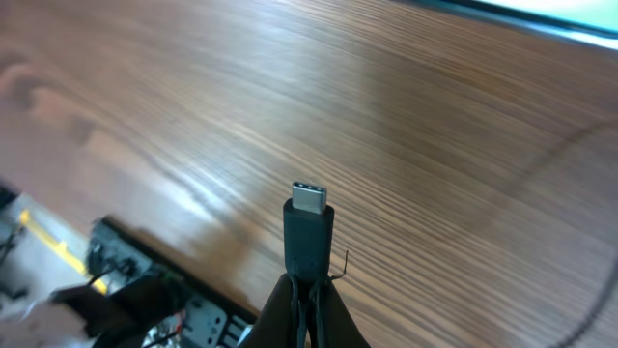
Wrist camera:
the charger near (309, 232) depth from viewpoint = 0.077 meters
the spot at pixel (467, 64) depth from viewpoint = 0.287 meters
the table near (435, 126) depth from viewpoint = 0.303 meters
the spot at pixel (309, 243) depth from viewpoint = 0.078 meters
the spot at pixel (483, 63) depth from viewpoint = 0.283 meters
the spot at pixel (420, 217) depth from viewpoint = 0.320 meters
